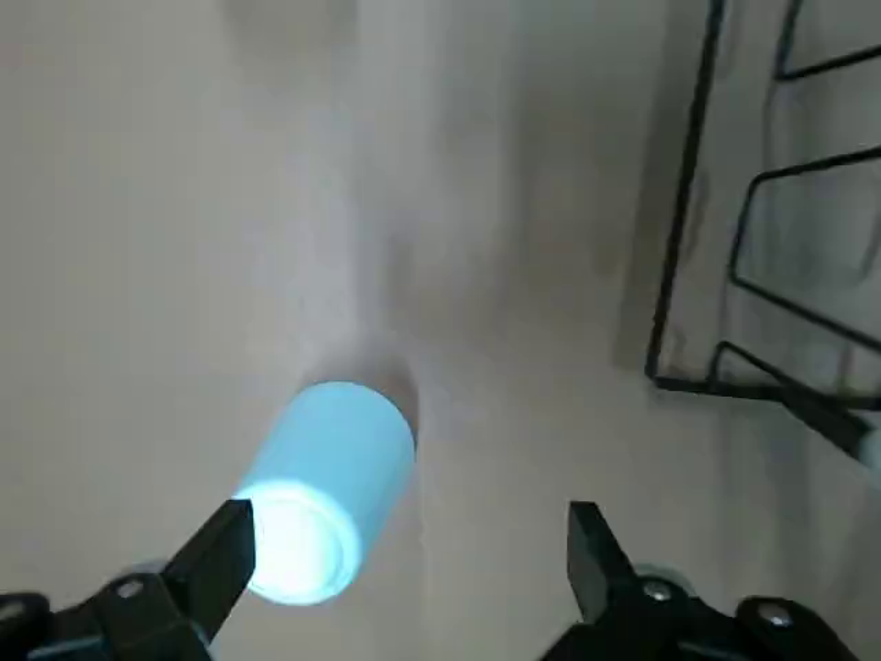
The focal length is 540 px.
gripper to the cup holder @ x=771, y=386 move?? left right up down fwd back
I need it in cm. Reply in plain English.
To get to the cup holder @ x=771, y=386: 15.8 centimetres to the right, 1.7 centimetres up and 9.3 centimetres forward.

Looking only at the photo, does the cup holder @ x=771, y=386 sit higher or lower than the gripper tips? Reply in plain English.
The cup holder @ x=771, y=386 is higher in the photo.

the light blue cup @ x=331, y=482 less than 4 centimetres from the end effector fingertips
No.

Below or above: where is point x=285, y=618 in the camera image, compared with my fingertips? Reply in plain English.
In the camera image, point x=285, y=618 is below the fingertips.

